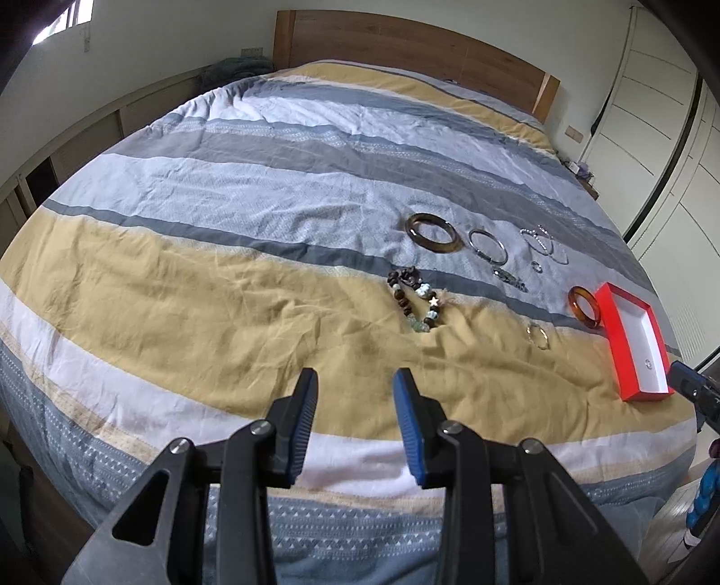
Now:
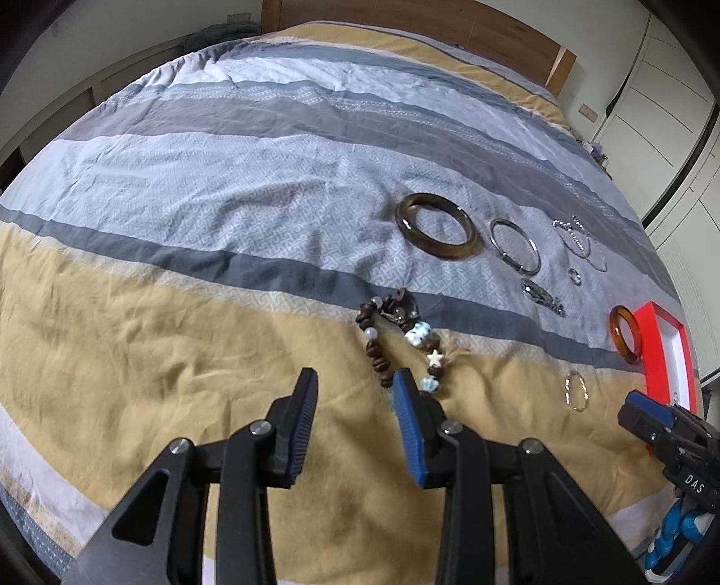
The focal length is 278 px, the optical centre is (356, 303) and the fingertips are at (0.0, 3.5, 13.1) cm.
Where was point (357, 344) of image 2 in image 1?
[389, 292]
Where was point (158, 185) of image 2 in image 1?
[238, 200]
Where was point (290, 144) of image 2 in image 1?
[330, 179]
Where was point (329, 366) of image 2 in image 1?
[374, 302]
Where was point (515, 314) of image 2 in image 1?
[485, 283]
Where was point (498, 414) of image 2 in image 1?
[477, 337]
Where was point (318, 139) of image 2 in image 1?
[350, 176]
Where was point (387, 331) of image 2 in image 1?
[405, 288]
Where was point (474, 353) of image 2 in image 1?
[457, 302]
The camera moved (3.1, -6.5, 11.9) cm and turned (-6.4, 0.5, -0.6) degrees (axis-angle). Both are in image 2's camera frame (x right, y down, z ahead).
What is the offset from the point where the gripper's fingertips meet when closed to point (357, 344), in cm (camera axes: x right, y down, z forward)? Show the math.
Same point in image 1: (389, 292)
Lens distortion: small
With the camera's turn undone = (389, 292) rotated by (6.4, -0.5, 0.6) degrees = (387, 261)
Disparity in y = 261 − 344 = -83 px
Pixels from centre = 261 − 303 = -42 px
Depth = (focal length × move down − pixels from centre × move ahead) / disparity = (278 × (-6.5) − (-42) × 11.9) / (-83) = (-1807 − (-499.8)) / (-83) = -1307.2 / (-83) = 15.7 cm
Right of the camera = (x − centre x) × depth / focal length = (357 − 356) × 15.7 / 278 = 0.1 cm
Down from the camera = (y − centre y) × depth / focal length = (344 − 303) × 15.7 / 278 = 2.3 cm
From the fingertips = (right, down, depth) − fingertips = (0.1, 2.3, 15.7) − (0.0, 3.5, 13.1) = (0.1, -1.2, 2.6) cm
Between the fingers? no
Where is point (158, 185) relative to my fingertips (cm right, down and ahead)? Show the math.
Same point in image 1: (238, 200)
Lens distortion: too large to triangulate
Depth by eye ≈ 20.3 cm
Right of the camera ≈ -19.6 cm
Down from the camera ≈ -11.6 cm
From the fingertips = (right, down, depth) − fingertips = (-19.6, -11.6, 20.3) − (0.0, 3.5, 13.1) = (-19.6, -15.1, 7.2) cm
Between the fingers? no
